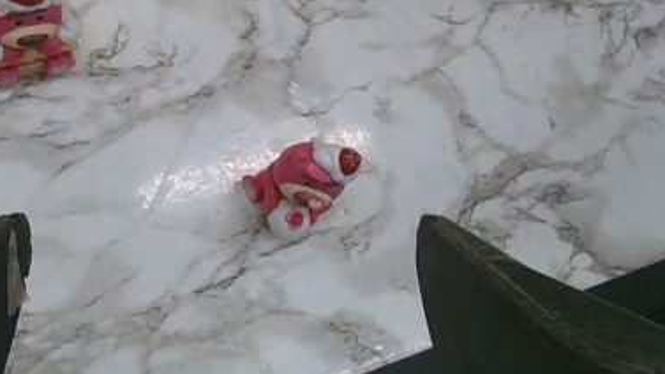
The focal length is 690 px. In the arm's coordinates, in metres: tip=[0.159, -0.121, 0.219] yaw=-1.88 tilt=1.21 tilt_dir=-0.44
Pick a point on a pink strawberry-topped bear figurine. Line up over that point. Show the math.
Pink strawberry-topped bear figurine: pixel (23, 30)
Going straight down, the gripper lands at: (99, 310)
Error right in the image ≈ -0.048 m
Error up in the image ≈ 0.120 m
Image right, in the arm's axes = (cos(yaw), sin(yaw)) = (cos(-1.88), sin(-1.88)) = (-0.304, -0.953)
Image up, in the arm's axes = (-sin(yaw), cos(yaw)) = (0.953, -0.304)
Move = error right * image right + error up * image up = -0.048 * (-0.304, -0.953) + 0.120 * (0.953, -0.304) = (0.129, 0.009) m
New position = tip + move = (0.159, -0.121) + (0.129, 0.009) = (0.288, -0.112) m
Distance to move = sqrt(0.129^2 + 0.009^2) = 0.129 m
Lined up before the move (within 0.02 m)? 0.129 >= 0.02, so no
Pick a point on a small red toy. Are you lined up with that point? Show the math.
Small red toy: pixel (298, 189)
Going straight down, the gripper lands at: (99, 310)
Error right in the image ≈ 0.089 m
Error up in the image ≈ 0.058 m
Image right, in the arm's axes = (cos(yaw), sin(yaw)) = (cos(-1.88), sin(-1.88)) = (-0.304, -0.953)
Image up, in the arm's axes = (-sin(yaw), cos(yaw)) = (0.953, -0.304)
Move = error right * image right + error up * image up = 0.089 * (-0.304, -0.953) + 0.058 * (0.953, -0.304) = (0.028, -0.102) m
New position = tip + move = (0.159, -0.121) + (0.028, -0.102) = (0.187, -0.223) m
Distance to move = sqrt(0.028^2 + (-0.102)^2) = 0.106 m
Lined up (within 0.02 m)? 0.106 >= 0.02, so no
